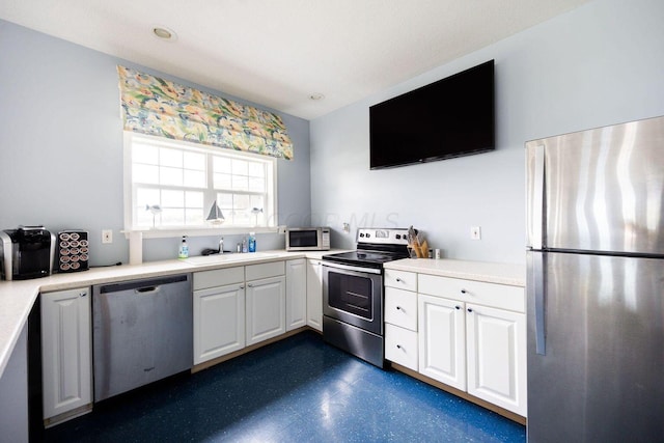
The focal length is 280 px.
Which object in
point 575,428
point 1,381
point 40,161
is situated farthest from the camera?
point 40,161

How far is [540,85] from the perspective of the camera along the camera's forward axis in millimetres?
2008

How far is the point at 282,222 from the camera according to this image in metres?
3.55

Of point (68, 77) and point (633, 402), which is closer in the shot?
point (633, 402)

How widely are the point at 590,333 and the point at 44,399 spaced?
293 cm

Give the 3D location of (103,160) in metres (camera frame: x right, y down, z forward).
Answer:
(-1.88, -0.50, 2.27)

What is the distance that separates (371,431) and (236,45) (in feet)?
9.39

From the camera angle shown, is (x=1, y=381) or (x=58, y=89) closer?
(x=1, y=381)

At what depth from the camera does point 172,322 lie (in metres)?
2.07

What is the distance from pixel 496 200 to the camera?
222cm

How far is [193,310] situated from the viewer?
7.19ft

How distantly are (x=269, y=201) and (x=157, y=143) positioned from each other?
132cm

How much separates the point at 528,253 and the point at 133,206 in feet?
9.80

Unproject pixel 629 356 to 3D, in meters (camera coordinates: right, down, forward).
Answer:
(1.29, 0.59, 1.20)

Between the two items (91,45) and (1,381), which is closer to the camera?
(1,381)

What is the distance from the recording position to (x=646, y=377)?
116cm

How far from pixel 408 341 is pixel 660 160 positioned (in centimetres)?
174

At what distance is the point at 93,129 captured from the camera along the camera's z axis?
223cm

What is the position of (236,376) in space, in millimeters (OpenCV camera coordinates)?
(-775, 1248, 2229)

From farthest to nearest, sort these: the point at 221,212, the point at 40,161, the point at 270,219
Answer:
the point at 270,219 > the point at 221,212 > the point at 40,161

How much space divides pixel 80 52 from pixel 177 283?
1.99 metres

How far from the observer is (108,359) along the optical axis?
181 cm

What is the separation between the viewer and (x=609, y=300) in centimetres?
123
